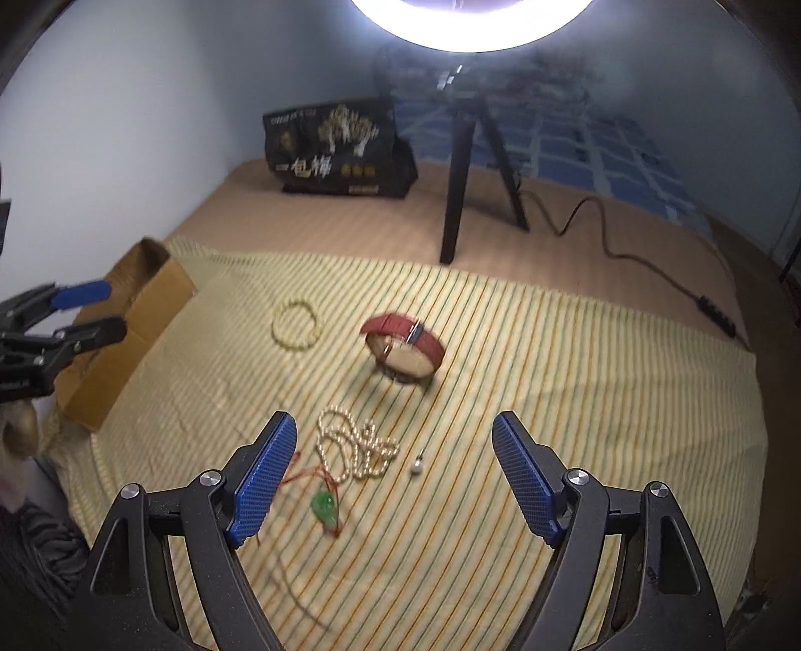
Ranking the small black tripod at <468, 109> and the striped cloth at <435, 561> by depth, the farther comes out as the small black tripod.
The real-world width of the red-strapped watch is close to 6.2 centimetres.
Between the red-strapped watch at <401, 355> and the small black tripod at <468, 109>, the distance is 23.4 centimetres.
